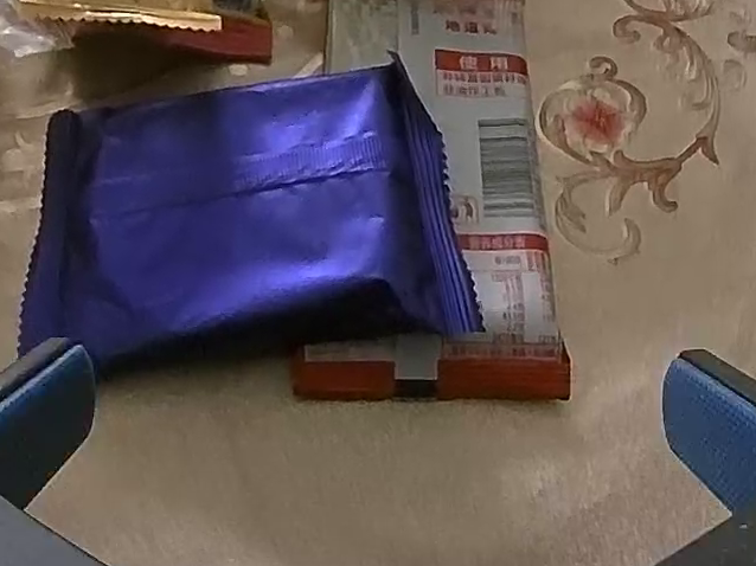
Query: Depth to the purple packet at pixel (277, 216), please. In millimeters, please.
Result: About 199mm
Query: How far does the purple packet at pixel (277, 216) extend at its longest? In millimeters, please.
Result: About 101mm
